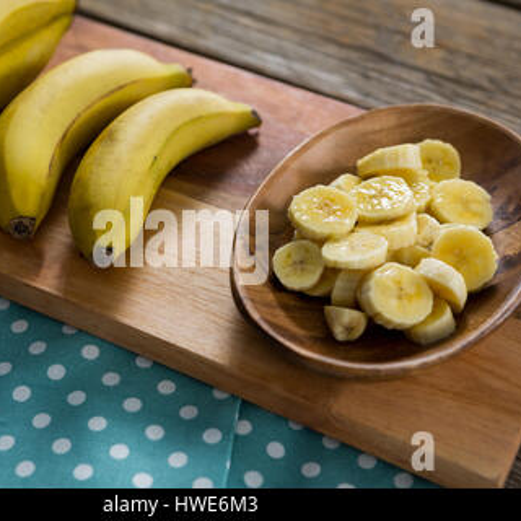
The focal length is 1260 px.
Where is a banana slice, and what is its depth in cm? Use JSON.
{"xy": [396, 297], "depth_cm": 55.7}
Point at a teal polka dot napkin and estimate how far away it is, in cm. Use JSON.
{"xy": [74, 414], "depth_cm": 58.3}
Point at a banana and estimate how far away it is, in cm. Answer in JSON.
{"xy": [61, 129], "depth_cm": 63.5}
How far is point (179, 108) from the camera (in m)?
0.642
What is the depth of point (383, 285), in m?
0.559
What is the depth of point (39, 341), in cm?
61.0
